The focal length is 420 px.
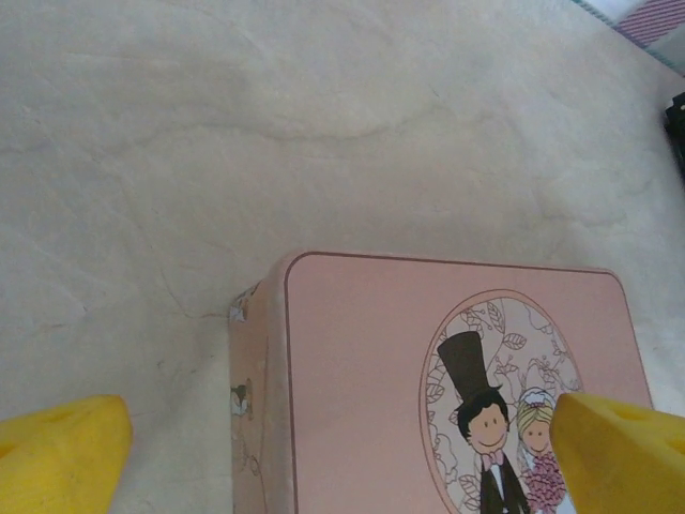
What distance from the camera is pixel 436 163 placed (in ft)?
1.140

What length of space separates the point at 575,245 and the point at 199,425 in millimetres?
378

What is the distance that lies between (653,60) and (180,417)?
809 mm

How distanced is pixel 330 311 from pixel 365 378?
3.1cm

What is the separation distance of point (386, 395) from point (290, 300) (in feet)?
0.183

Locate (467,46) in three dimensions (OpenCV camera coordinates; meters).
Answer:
(0.130, -0.210, 0.414)

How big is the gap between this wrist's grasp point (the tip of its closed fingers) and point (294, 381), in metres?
0.065

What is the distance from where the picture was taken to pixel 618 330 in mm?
261

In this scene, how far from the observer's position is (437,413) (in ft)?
0.592

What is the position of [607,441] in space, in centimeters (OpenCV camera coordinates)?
(4.9, 3.3, 7.6)

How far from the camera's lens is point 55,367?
0.191 meters

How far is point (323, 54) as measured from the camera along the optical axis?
320 millimetres

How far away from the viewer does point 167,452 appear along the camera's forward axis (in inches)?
8.01

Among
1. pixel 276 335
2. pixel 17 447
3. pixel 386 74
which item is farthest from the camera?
pixel 386 74

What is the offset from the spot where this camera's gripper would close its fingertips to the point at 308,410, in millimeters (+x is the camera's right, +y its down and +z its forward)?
(-11, 21, 61)

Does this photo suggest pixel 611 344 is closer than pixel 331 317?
No

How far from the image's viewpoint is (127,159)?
231 mm

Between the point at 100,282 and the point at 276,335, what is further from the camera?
the point at 100,282

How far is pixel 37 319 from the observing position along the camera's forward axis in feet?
0.633

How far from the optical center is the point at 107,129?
23.0cm

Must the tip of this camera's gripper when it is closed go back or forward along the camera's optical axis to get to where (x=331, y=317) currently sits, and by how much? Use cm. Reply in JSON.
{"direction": "forward", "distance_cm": 7.6}

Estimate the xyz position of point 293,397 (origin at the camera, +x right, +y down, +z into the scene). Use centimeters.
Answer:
(-1.6, 5.1, 15.3)

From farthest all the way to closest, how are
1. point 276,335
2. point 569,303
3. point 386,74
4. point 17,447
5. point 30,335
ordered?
point 386,74
point 569,303
point 30,335
point 276,335
point 17,447

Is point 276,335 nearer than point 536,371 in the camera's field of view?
Yes

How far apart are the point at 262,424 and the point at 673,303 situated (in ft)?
1.691

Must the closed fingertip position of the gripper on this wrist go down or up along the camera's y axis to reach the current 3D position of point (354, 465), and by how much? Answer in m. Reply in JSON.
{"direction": "down", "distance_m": 0.042}

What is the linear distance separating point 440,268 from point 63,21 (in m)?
0.247
